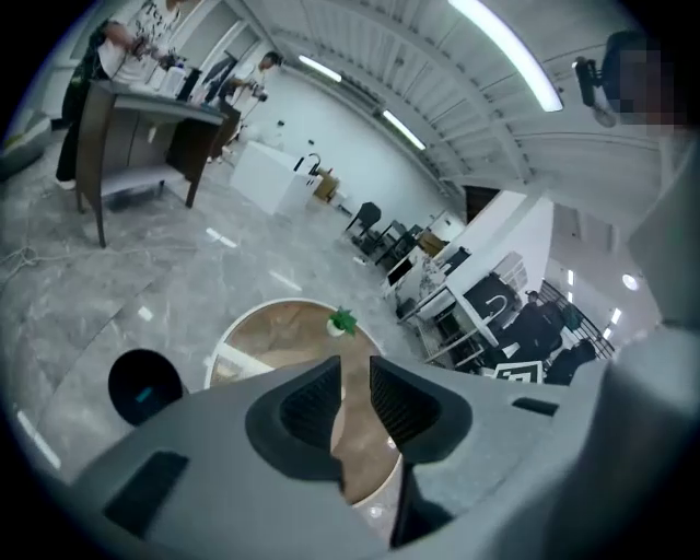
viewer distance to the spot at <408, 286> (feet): 7
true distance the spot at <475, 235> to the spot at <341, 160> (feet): 12
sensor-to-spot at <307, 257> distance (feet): 5
